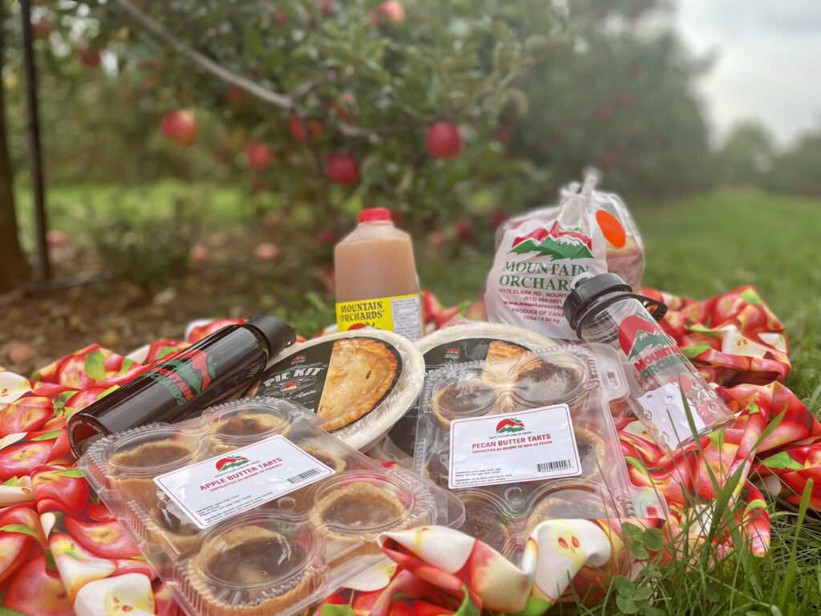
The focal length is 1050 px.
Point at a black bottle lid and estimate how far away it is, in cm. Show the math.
Position in the image: (603, 298)
Endpoints: (565, 301), (664, 304)
Span in the image = sqrt((664 - 565)^2 + (304 - 301)^2) = 99 px
Actual span: about 9.5 cm
Depth = focal length * actual span / span in the image = 1050 * 9.5 / 99 = 100.8 cm
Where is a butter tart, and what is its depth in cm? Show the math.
Position in the image: (357, 516)
Endpoints: (312, 523), (406, 509)
Span in the image = sqrt((406 - 312)^2 + (523 - 509)^2) = 95 px
Actual span: about 7.5 cm
Depth = focal length * actual span / span in the image = 1050 * 7.5 / 95 = 82.9 cm
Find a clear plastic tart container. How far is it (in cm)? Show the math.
Position in the image: (529, 443)
Endpoints: (418, 428), (655, 494)
Span in the image = sqrt((655 - 418)^2 + (494 - 428)^2) = 246 px
Actual span: about 20.9 cm
Depth = focal length * actual span / span in the image = 1050 * 20.9 / 246 = 89.2 cm
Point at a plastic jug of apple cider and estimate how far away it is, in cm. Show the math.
Position in the image: (378, 277)
Endpoints: (366, 209), (387, 330)
Span in the image = sqrt((387 - 366)^2 + (330 - 209)^2) = 123 px
Actual span: about 13.2 cm
Depth = focal length * actual span / span in the image = 1050 * 13.2 / 123 = 112.7 cm
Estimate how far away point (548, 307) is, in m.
1.101
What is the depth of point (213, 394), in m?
0.990
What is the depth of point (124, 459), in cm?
87.1
